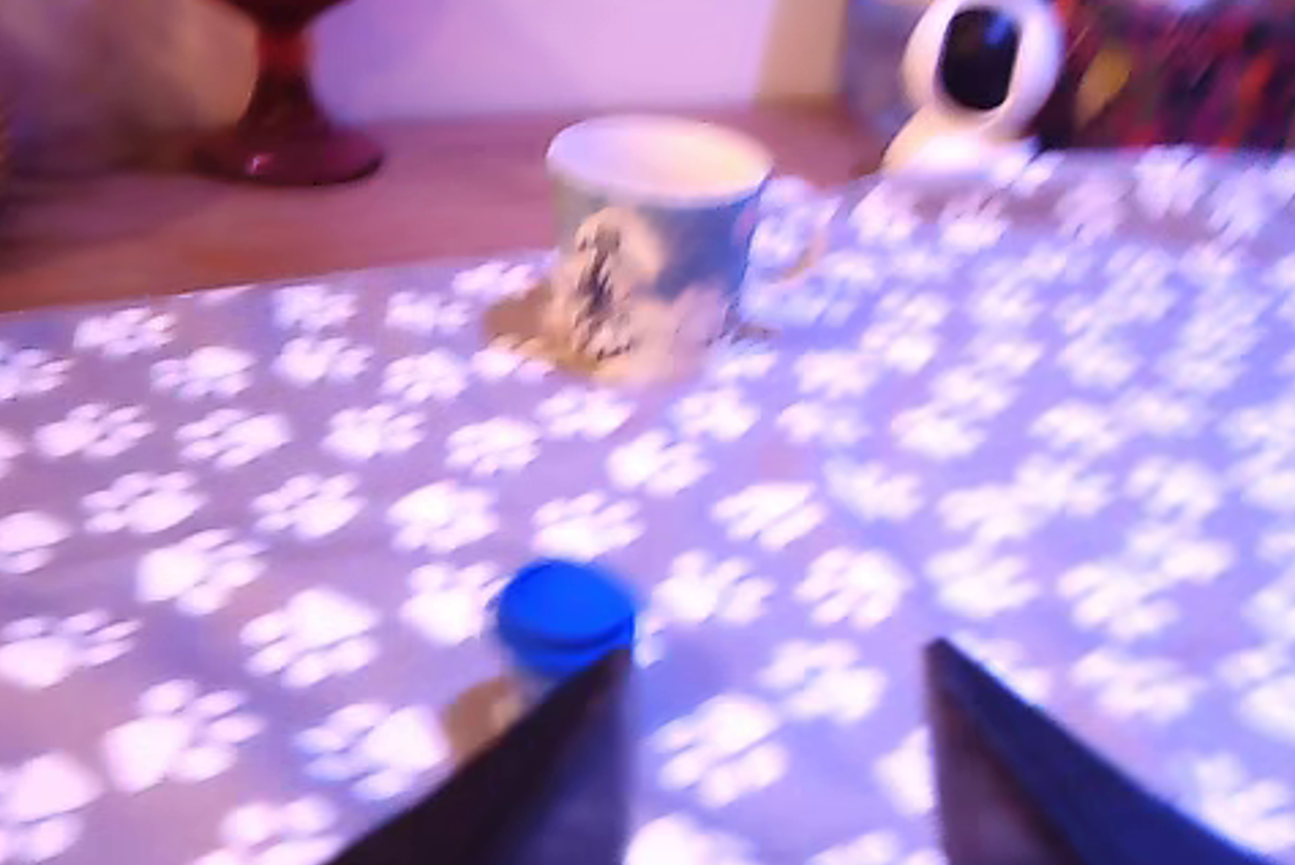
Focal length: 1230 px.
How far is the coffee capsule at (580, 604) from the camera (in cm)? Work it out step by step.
Physical size ≈ 3.3 cm
Edges: (501, 643), (624, 584)
Apparent size = √((624 − 501)² + (643 − 584)²) = 136 px
Distance = focal length × physical size ÷ apparent size = 1230 × 3.3 ÷ 136 = 29.8 cm
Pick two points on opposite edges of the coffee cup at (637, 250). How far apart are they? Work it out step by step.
Physical size ≈ 11.2 cm
Edges: (606, 379), (669, 119)
Apparent size = √((669 − 606)² + (379 − 119)²) = 268 px
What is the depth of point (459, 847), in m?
0.087
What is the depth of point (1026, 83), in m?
0.639
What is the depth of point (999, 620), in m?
0.369
